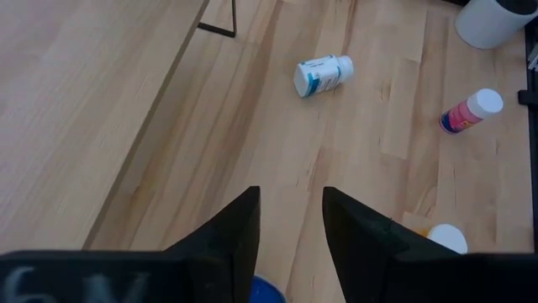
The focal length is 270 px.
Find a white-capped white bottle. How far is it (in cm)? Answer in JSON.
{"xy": [322, 72], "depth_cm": 39.2}
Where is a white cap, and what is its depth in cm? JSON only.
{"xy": [445, 235], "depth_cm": 31.6}
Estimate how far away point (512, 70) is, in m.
0.489
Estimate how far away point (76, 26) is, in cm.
26.9
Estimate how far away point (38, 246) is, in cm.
20.4
